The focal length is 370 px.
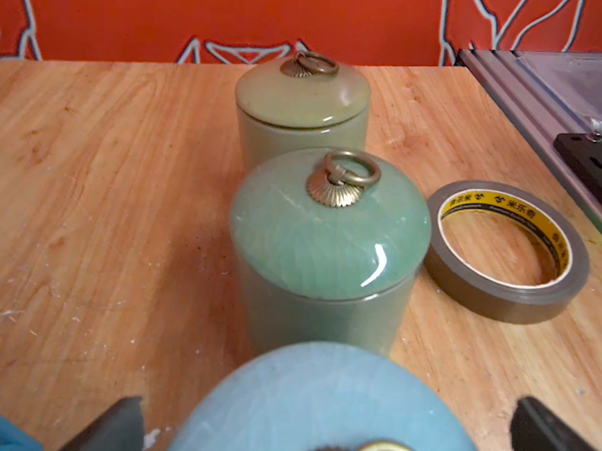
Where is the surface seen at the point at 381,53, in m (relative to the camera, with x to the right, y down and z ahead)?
(0.112, -0.225, 0.497)

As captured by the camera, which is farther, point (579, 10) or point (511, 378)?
point (579, 10)

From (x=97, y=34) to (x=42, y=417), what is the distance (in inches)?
18.35

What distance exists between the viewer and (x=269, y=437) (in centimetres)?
8.3

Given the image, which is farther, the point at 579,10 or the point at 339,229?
the point at 579,10

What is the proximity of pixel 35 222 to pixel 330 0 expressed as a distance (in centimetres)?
39.6

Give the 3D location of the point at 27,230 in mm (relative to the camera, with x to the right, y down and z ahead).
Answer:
(-176, 2, 252)

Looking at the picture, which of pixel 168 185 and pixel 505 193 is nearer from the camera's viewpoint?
pixel 505 193

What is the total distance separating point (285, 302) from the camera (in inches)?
5.16

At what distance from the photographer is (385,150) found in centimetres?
32.1

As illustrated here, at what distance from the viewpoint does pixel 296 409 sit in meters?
0.087

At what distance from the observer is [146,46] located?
497 mm

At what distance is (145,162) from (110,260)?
0.096m

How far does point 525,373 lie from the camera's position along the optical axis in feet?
0.619

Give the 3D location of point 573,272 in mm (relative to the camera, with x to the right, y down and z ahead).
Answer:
(157, 25, 207)

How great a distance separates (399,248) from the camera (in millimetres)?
132

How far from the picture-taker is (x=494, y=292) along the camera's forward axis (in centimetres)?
20.0

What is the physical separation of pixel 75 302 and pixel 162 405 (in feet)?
0.265

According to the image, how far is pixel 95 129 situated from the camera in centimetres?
33.4

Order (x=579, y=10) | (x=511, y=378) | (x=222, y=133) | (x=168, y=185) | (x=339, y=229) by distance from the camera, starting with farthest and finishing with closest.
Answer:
(x=579, y=10) → (x=222, y=133) → (x=168, y=185) → (x=511, y=378) → (x=339, y=229)

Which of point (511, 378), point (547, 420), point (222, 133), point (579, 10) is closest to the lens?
point (547, 420)

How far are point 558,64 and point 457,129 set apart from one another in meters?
0.242

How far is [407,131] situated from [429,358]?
0.702ft
